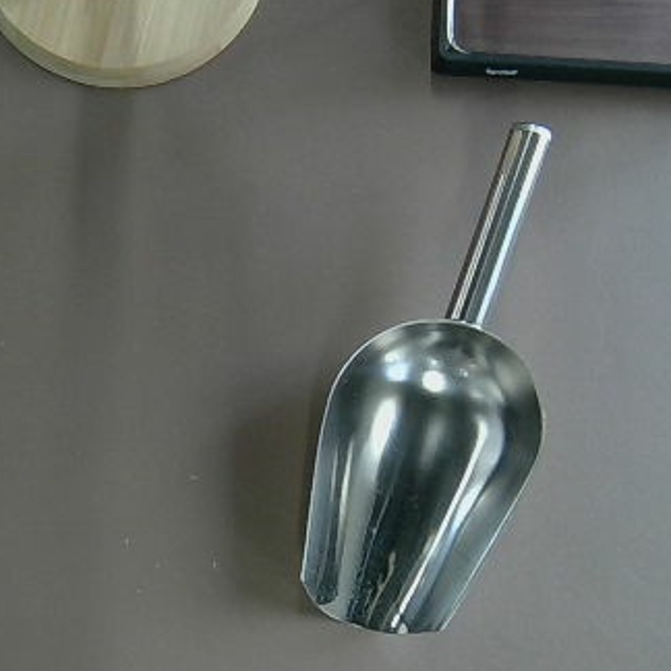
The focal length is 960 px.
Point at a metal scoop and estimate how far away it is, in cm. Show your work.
Pixel: (429, 444)
Edge pixels: (367, 342), (541, 416)
Apparent size = sqrt((541 - 367)^2 + (416 - 342)^2) = 189 px
Actual size ≈ 8.4 cm
Distance from the camera = focal length * actual size / apparent size = 960 * 8.4 / 189 = 42.7 cm
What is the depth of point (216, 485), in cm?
46.0
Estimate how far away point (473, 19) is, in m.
0.482
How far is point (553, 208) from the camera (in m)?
0.479
